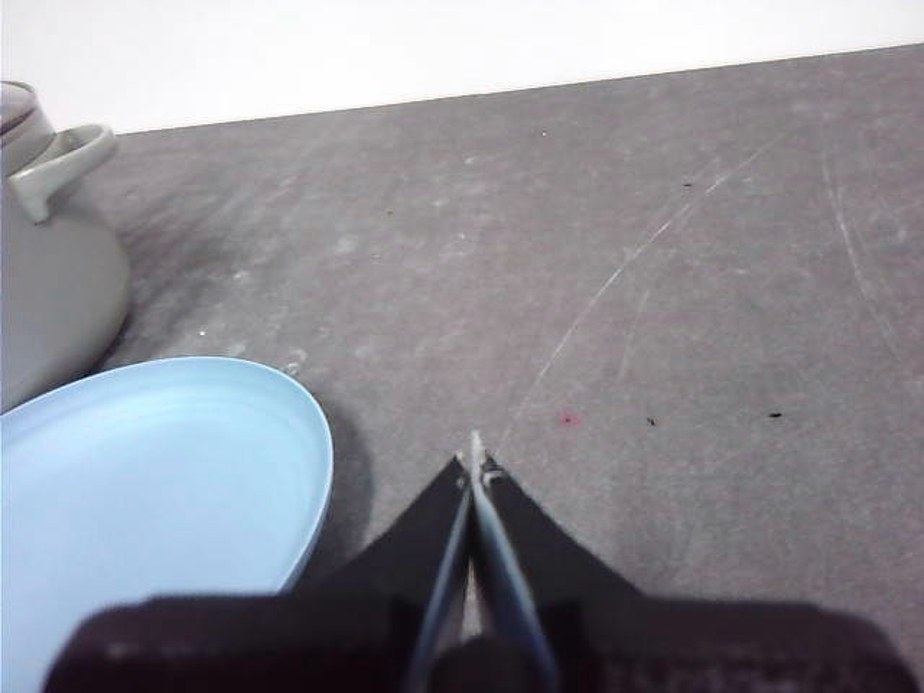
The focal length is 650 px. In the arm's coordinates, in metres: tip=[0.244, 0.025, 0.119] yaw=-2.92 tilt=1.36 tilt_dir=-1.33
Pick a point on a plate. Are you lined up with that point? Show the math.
Plate: pixel (175, 475)
Spot straight below the gripper: below the image
Error right in the image ≈ -0.144 m
Error up in the image ≈ 0.116 m
Image right, in the arm's axes = (cos(yaw), sin(yaw)) = (cos(-2.92), sin(-2.92)) = (-0.976, -0.220)
Image up, in the arm's axes = (-sin(yaw), cos(yaw)) = (0.220, -0.976)
Move = error right * image right + error up * image up = -0.144 * (-0.976, -0.220) + 0.116 * (0.220, -0.976) = (0.166, -0.082) m
New position = tip + move = (0.244, 0.025) + (0.166, -0.082) = (0.410, -0.057) m
Length of the move = sqrt(0.166^2 + (-0.082)^2) = 0.185 m
Lined up (within 0.02 m)? 0.185 >= 0.02, so no
